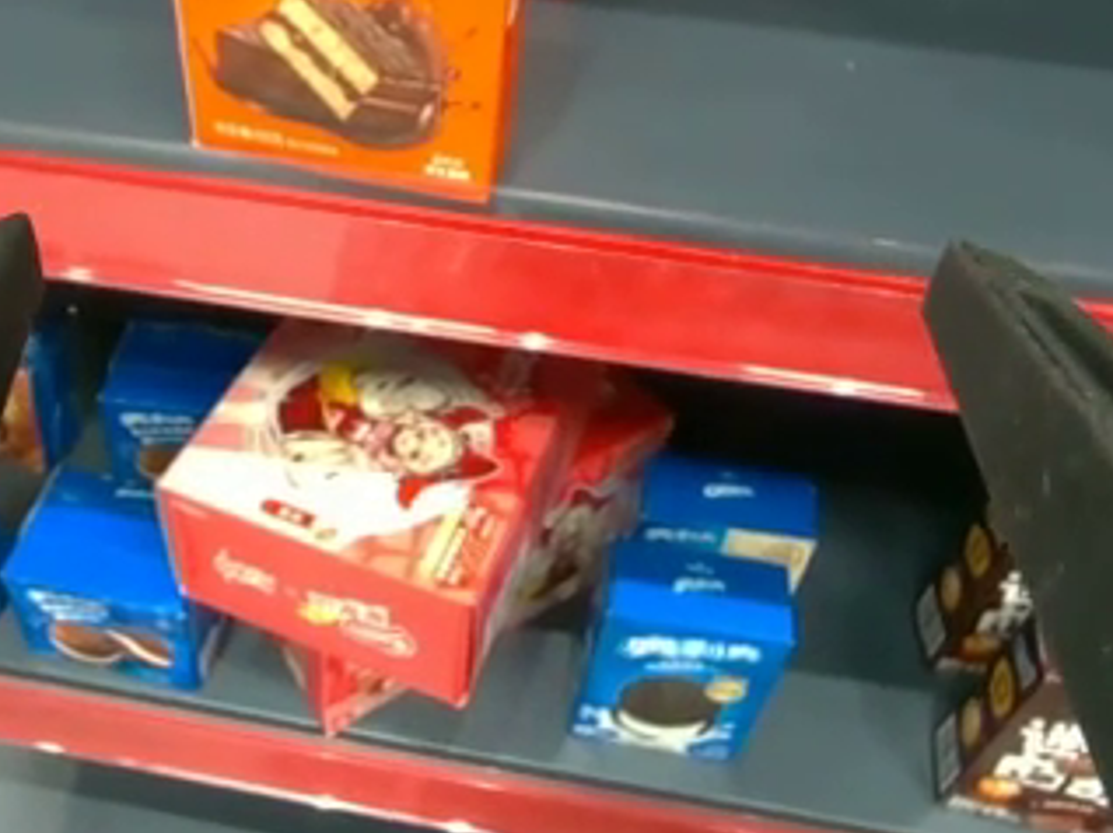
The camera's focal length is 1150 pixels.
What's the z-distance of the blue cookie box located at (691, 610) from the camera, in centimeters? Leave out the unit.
59.7
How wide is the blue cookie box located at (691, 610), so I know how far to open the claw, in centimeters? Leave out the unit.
9.9
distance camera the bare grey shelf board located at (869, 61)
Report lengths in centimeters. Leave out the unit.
43.1
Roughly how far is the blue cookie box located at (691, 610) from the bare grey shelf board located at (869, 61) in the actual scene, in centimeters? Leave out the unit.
29.8
